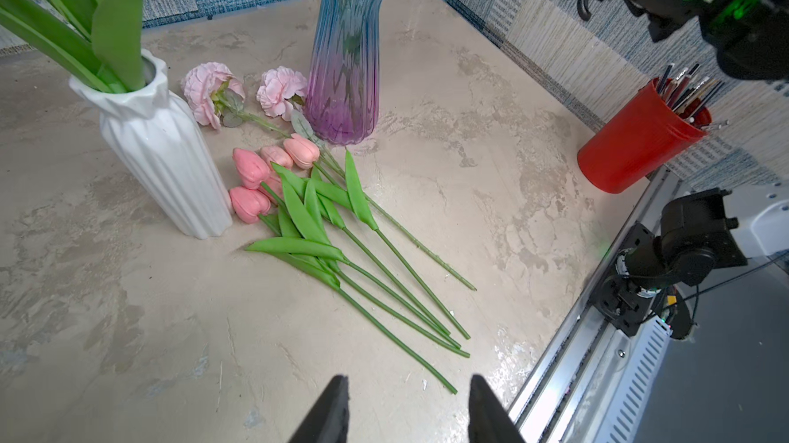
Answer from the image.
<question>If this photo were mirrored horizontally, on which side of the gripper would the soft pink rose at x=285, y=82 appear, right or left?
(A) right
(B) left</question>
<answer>A</answer>
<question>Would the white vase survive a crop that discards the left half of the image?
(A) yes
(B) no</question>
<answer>B</answer>
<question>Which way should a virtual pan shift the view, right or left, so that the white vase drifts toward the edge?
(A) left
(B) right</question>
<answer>B</answer>
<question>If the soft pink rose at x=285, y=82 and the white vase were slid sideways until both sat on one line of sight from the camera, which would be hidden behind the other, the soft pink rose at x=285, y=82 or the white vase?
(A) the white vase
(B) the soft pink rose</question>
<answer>B</answer>
